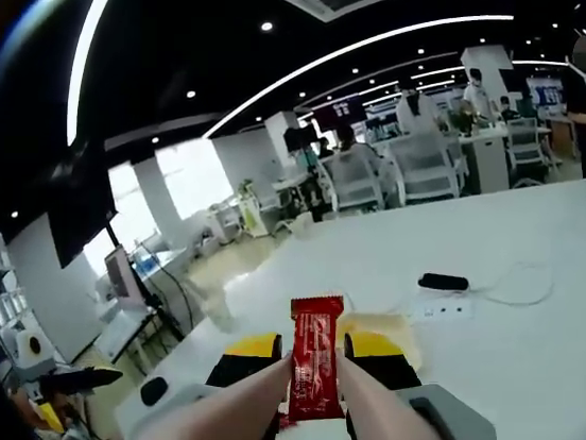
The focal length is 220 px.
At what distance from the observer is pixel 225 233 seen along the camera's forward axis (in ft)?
14.65

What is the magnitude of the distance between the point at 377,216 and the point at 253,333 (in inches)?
26.55

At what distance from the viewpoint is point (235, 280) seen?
2.77 m

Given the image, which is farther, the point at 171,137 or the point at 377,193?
the point at 171,137

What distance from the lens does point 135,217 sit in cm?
377.1

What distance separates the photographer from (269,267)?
2.826ft

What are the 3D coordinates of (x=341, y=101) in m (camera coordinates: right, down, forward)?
(0.547, -1.426, 2.381)

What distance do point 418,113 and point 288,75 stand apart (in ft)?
8.50

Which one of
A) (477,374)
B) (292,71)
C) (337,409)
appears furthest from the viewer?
(292,71)

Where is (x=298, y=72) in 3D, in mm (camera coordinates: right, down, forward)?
(43, -2559, 3305)

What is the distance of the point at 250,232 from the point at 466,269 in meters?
3.98

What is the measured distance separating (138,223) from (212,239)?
167.2cm

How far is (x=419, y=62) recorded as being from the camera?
387.1 cm

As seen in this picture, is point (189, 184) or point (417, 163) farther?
point (189, 184)

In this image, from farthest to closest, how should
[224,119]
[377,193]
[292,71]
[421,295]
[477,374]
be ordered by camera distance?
[224,119]
[292,71]
[377,193]
[421,295]
[477,374]

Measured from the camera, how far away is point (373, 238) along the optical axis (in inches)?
28.89

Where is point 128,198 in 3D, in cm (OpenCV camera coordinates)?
(-338.6, -48.1, 370.8)

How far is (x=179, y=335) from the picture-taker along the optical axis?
0.79m

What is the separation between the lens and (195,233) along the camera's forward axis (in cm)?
473.9

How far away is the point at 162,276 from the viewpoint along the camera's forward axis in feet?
6.21

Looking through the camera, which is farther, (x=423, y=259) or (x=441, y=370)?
(x=423, y=259)

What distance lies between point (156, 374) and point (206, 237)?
178.95 inches

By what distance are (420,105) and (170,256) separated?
285.2 cm
